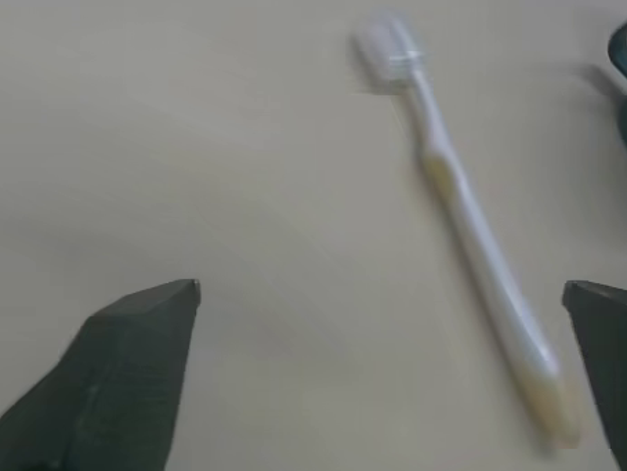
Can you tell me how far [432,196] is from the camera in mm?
190

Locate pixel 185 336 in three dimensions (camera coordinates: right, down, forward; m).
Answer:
(-0.021, 0.017, 0.093)

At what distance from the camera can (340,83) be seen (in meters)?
0.206

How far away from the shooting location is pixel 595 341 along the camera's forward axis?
0.286 ft

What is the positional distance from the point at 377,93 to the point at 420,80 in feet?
0.067

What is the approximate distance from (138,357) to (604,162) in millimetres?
213

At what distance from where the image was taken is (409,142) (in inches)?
7.85

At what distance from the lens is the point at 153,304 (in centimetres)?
8.1

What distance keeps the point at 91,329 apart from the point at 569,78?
0.788 ft

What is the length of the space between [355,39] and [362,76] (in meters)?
0.020

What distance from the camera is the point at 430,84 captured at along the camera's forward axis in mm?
215

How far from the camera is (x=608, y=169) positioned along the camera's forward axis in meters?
0.221

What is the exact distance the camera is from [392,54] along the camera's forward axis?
21.7 centimetres

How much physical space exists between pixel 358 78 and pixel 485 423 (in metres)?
0.132

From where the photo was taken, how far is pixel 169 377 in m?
0.083

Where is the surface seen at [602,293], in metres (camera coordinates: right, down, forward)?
(0.047, 0.009, 0.086)

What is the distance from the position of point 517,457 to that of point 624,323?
8.8 centimetres

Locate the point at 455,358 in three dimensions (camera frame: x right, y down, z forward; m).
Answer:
(0.043, 0.037, 0.162)
